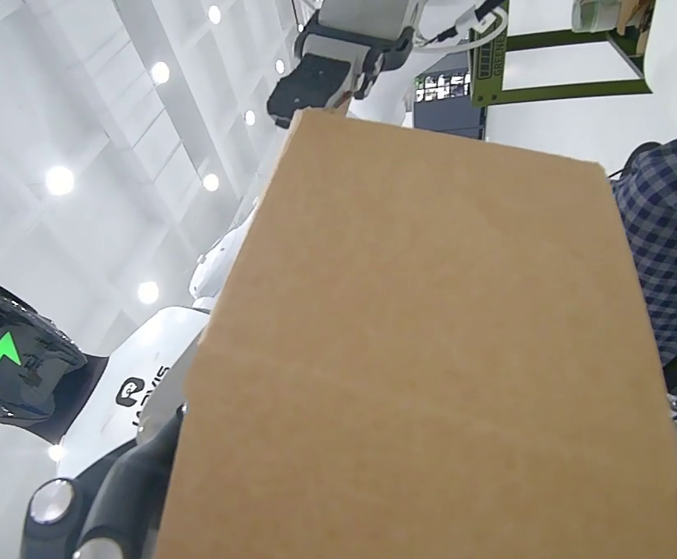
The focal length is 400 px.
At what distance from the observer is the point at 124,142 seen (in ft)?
11.84

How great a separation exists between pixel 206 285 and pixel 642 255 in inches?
22.86

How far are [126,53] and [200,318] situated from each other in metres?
4.36

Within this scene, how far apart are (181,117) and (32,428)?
179.39 inches

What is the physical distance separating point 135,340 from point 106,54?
13.741ft

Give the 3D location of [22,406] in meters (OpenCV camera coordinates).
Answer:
(-0.391, 0.158, 0.418)

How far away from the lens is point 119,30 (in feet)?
11.60

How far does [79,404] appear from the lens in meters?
0.45

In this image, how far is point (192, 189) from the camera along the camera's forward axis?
442.5 centimetres

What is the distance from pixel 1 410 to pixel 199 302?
0.28m

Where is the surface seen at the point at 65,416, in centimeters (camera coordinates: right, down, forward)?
(-35.2, 17.7, 44.7)

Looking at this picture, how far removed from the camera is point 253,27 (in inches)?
201.77

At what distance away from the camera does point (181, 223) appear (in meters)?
4.28

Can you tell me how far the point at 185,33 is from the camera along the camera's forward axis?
13.137 feet

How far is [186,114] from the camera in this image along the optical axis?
4.24 m

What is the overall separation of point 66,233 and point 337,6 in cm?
396.7

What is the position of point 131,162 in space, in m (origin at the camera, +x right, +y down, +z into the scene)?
(-2.096, -1.225, 3.734)

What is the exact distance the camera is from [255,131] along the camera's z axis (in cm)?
525.1
